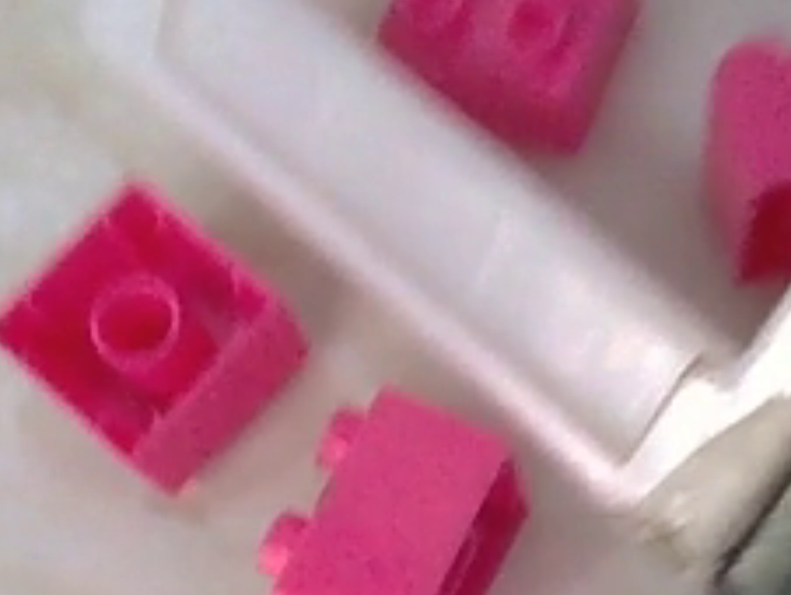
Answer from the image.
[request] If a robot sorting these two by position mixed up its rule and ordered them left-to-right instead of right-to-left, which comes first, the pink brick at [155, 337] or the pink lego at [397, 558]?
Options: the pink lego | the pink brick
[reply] the pink brick
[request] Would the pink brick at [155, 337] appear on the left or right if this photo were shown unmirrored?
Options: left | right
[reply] left
